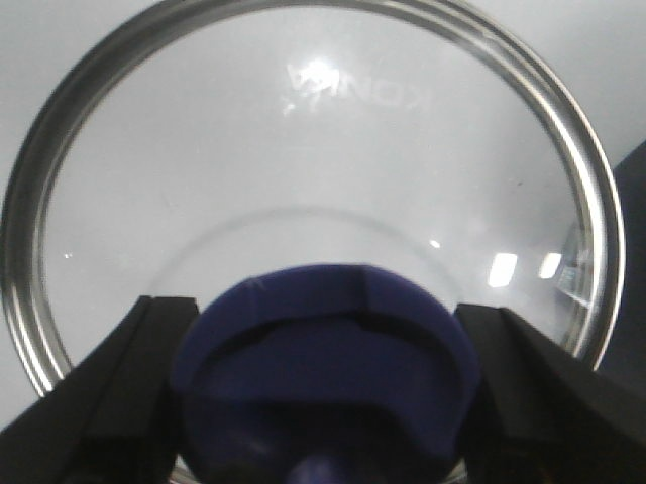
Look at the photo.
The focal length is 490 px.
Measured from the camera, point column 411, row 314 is 8.2 centimeters away.
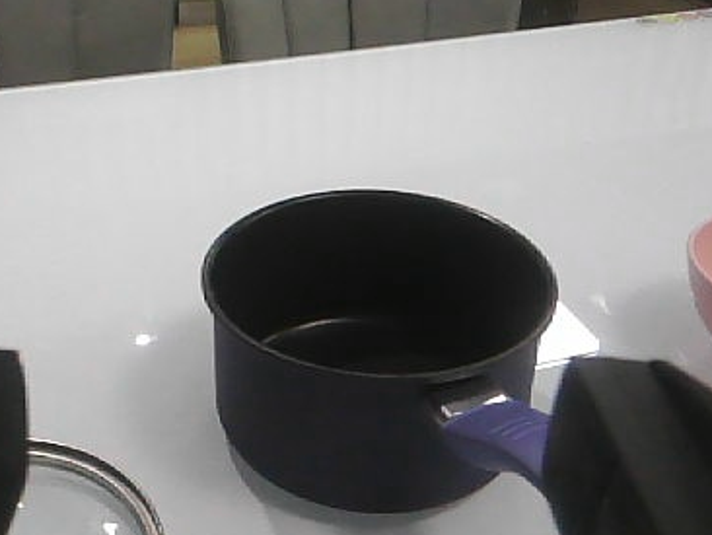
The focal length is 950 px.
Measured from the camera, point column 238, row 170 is 74.6 centimeters away.
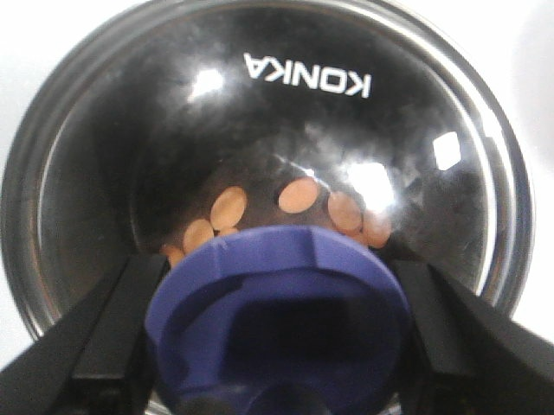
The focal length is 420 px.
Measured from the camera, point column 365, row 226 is 19.6 centimeters away.
